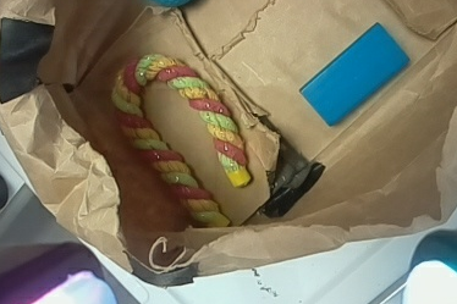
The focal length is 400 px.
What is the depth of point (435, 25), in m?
0.24
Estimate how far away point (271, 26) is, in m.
0.26
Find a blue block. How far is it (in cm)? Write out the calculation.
Pixel: (356, 73)
Opposite edges: (315, 110), (395, 41)
Size in the image = sqrt((395 - 315)**2 + (110 - 41)**2) = 106 px
Real size ~ 6.3 cm
Depth = focal length * real size / size in the image = 400 * 6.3 / 106 = 23.8 cm
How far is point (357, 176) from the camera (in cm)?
24.0
